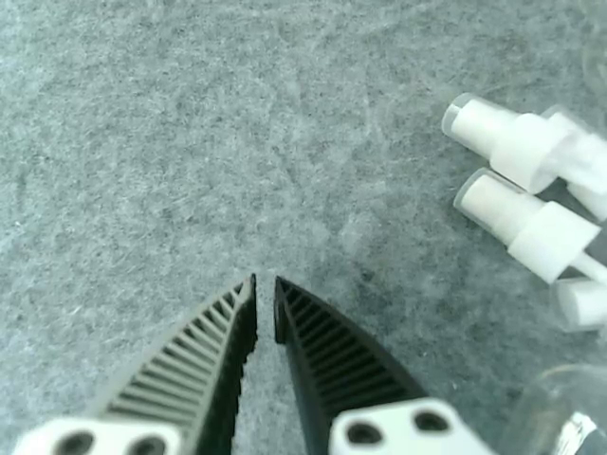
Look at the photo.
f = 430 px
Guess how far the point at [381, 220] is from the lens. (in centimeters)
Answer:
15.0 cm.
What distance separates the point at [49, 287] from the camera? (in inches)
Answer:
6.3 in.
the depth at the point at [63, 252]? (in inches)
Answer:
6.4 in.
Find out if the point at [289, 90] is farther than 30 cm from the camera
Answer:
No.
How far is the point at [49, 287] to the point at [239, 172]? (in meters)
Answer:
0.082 m.
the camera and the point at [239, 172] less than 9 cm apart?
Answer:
No.
